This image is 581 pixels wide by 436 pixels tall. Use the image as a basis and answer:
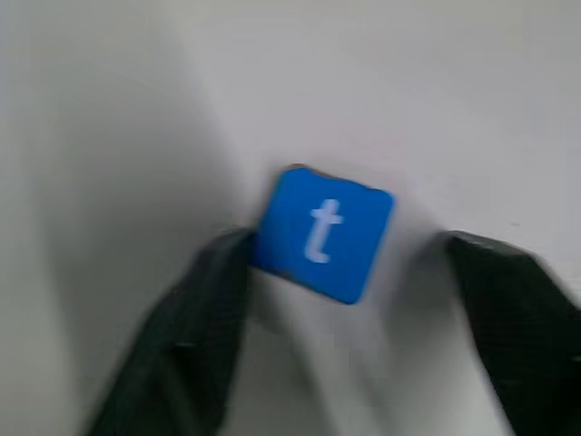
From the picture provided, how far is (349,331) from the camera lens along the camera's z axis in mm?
99

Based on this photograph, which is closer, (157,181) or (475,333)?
(475,333)

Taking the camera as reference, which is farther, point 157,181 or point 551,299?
point 157,181

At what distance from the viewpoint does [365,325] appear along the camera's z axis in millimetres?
99

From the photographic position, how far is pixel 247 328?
99mm

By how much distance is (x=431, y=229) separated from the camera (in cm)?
10.7

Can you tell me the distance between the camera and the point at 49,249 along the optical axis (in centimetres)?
10.7

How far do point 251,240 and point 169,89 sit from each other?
66mm

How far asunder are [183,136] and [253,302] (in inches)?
2.31

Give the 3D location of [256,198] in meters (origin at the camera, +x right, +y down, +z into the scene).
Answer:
(-0.009, -0.006, 0.112)

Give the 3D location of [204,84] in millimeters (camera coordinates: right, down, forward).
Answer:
(-28, -46, 124)

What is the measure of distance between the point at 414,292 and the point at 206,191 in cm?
6.9

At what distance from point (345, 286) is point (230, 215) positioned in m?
0.04

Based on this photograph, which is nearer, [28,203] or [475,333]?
[475,333]

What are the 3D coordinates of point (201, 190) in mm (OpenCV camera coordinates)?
(-26, -9, 112)

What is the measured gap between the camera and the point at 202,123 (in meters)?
0.12

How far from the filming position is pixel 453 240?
8.9cm

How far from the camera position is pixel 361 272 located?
3.81 inches

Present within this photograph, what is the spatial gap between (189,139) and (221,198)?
24 mm

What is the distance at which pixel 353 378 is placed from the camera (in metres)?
0.10
